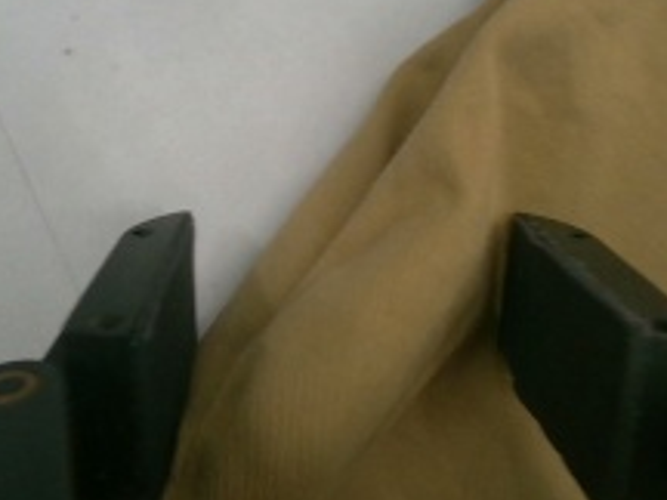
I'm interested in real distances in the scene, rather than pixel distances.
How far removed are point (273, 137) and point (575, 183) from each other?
51 mm

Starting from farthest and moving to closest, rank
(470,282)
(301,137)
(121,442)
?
(301,137)
(470,282)
(121,442)

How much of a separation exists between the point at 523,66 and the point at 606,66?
1.3 centimetres

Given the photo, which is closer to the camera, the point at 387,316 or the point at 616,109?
the point at 387,316

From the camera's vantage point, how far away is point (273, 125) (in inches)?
4.71

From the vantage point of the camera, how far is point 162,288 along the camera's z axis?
7.5 centimetres

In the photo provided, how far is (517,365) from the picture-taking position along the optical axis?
9.1cm

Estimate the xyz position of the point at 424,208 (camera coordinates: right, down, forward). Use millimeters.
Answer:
(12, -6, 90)

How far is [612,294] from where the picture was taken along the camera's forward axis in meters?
0.073

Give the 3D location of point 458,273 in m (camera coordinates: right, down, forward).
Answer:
(0.016, 0.003, 0.087)

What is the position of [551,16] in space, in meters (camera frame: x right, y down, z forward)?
(0.032, -0.034, 0.099)

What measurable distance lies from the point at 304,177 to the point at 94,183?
3.6 centimetres

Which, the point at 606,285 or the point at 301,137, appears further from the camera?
the point at 301,137

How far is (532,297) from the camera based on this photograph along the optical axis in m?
0.087

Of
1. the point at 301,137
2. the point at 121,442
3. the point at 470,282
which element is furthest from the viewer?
the point at 301,137

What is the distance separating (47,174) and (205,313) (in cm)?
3.7

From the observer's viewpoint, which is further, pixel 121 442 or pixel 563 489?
pixel 563 489

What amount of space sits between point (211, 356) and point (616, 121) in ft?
0.224

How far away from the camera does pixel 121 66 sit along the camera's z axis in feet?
0.389

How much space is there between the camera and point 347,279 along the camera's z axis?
3.28 inches

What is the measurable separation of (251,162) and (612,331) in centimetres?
6.8

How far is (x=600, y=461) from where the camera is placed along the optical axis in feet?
0.237

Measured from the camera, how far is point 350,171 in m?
0.113
